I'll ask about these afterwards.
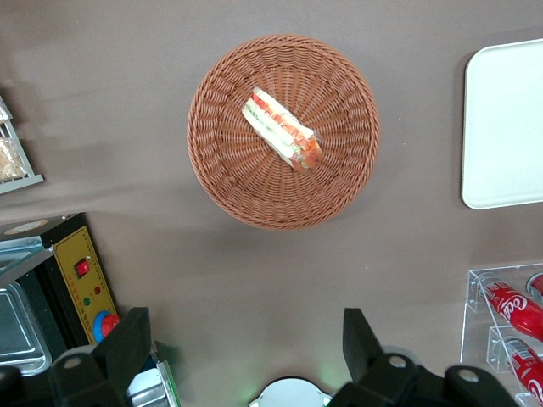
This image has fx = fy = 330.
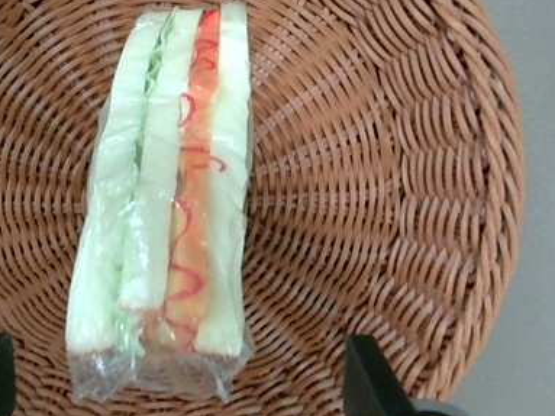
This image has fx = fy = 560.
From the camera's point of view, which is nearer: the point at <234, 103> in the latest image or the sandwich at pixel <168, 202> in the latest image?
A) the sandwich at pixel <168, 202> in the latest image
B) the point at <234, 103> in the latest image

A

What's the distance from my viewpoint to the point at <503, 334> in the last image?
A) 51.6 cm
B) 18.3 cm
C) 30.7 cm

C

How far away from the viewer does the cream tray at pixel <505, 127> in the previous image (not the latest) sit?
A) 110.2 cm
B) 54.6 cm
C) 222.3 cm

B

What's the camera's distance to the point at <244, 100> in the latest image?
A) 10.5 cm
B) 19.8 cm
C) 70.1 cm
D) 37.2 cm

B

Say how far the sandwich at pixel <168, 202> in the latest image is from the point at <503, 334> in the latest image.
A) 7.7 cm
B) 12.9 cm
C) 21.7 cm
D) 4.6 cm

C

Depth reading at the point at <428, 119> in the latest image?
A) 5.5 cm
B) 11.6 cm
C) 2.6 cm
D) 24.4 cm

D

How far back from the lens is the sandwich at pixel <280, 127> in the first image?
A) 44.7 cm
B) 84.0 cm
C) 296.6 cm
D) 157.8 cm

A

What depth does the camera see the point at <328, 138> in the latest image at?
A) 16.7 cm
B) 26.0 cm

B

